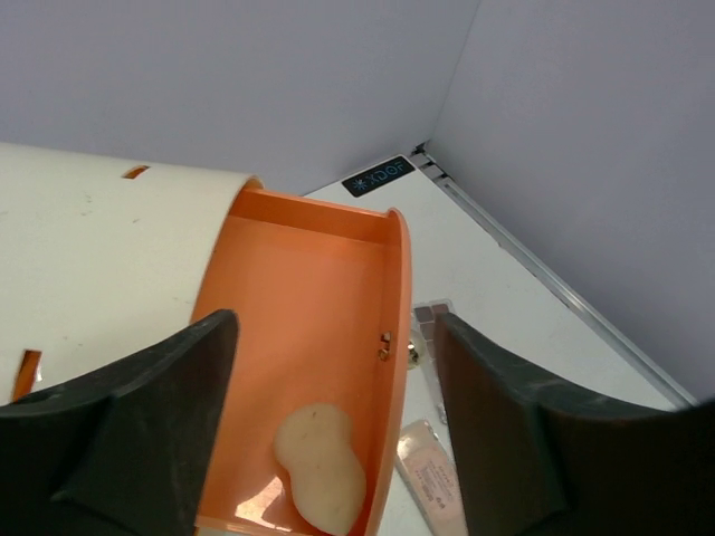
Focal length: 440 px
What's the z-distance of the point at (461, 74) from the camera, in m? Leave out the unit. 0.564
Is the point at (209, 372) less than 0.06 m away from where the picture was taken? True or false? false
